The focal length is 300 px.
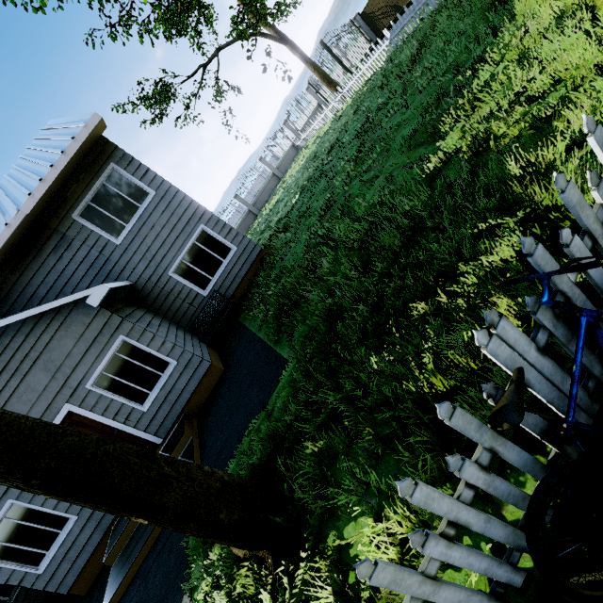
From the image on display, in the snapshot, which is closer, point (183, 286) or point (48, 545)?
point (48, 545)

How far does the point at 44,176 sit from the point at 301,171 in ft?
35.1

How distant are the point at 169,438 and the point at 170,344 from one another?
230cm

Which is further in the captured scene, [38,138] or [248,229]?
[248,229]

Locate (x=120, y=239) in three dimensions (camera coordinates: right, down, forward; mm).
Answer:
(-5564, -1893, 9250)

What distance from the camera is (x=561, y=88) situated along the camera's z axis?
3.37 m

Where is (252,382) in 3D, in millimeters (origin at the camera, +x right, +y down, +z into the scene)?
(-972, 1601, 5922)

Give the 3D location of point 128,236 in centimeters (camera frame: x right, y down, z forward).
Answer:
(-535, -200, 933)

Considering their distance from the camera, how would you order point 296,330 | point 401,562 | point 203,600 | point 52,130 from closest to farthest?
1. point 401,562
2. point 203,600
3. point 296,330
4. point 52,130

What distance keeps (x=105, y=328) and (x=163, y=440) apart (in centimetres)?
305

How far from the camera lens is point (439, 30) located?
27.6 feet

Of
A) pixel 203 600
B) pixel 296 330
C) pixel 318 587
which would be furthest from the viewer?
pixel 296 330

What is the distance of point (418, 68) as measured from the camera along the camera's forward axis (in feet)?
27.7

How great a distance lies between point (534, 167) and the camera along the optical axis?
9.57 feet

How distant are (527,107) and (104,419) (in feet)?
30.5

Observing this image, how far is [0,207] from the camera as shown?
941 cm

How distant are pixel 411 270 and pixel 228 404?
4.64 m

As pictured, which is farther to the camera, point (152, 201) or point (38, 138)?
point (38, 138)

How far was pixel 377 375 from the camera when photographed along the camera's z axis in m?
3.03

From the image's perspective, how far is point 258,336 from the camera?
7141 mm

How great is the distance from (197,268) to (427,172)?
25.9ft

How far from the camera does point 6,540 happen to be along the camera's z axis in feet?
21.1

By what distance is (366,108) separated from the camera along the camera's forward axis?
11008 mm
